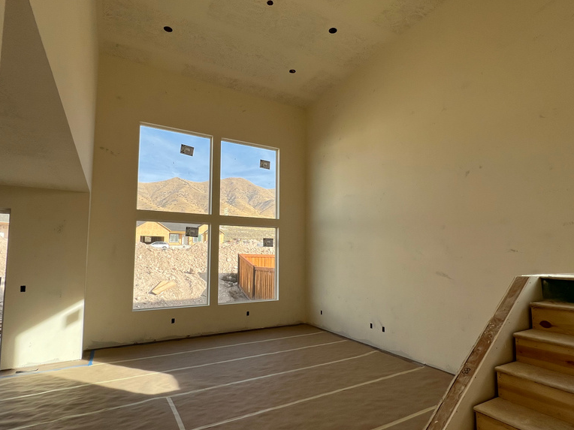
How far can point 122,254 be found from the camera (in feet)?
16.8

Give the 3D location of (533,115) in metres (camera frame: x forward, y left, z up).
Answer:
(3.26, -2.49, 1.00)

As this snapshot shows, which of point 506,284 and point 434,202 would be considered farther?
point 434,202

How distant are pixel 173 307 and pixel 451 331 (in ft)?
13.9

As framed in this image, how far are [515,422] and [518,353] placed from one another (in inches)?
20.8

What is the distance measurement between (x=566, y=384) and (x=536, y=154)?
97.4 inches

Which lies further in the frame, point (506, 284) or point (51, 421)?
point (506, 284)

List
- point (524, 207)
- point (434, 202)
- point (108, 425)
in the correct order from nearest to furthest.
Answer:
point (108, 425), point (524, 207), point (434, 202)

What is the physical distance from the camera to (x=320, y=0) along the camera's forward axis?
4271 mm

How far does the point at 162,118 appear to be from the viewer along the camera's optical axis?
5655mm

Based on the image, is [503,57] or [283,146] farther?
[283,146]

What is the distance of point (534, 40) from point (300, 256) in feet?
16.0

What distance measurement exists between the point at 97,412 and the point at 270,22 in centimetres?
506

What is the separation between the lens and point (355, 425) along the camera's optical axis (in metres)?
2.65

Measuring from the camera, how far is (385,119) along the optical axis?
5.06m

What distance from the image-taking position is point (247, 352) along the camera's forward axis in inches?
183

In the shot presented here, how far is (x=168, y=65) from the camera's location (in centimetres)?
562

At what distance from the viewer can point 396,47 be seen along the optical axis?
496 centimetres

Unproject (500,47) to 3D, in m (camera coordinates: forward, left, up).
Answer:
(3.62, -2.36, 1.83)

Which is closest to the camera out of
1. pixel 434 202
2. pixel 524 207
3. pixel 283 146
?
pixel 524 207

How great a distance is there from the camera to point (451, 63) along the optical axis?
4.14 meters

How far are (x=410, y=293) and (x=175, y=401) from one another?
3149mm

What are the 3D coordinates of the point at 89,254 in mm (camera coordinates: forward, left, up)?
(4839, 2944, -606)
